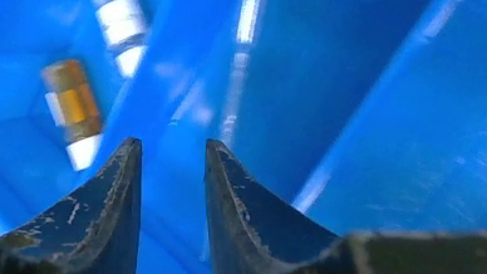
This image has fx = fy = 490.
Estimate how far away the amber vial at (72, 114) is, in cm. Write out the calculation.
Actual span ≈ 2.5 cm
Opposite edges: (55, 121), (96, 106)
Span in pixels = sqrt((96 - 55)^2 + (121 - 106)^2) = 44 px
Distance = focal length * actual span / span in pixels = 490 * 2.5 / 44 = 27.8 cm
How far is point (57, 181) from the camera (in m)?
0.27
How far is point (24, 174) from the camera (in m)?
0.27
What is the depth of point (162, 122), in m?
0.26
